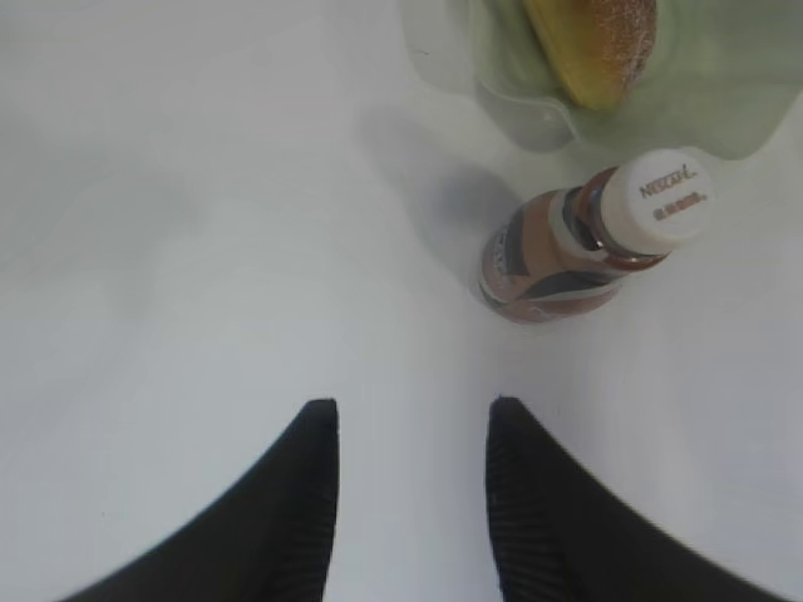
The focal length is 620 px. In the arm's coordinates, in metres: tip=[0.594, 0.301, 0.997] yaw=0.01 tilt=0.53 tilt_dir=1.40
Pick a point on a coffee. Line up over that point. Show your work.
Coffee: at (602, 240)
Where the gripper would land: (365, 397)
Error right in the image ≈ 0.076 m
Error up in the image ≈ 0.060 m
Image right, in the arm's axes = (cos(yaw), sin(yaw)) = (cos(0.01), sin(0.01)) = (1.000, 0.010)
Image up, in the arm's axes = (-sin(yaw), cos(yaw)) = (-0.010, 1.000)
Move = error right * image right + error up * image up = 0.076 * (1.000, 0.010) + 0.060 * (-0.010, 1.000) = (0.075, 0.061) m
Goal = tip + move = (0.594, 0.301) + (0.075, 0.061) = (0.669, 0.362) m
Length of the move = sqrt(0.075^2 + 0.061^2) = 0.097 m
Lined up before the move (within 0.02 m)? 0.097 >= 0.02, so no
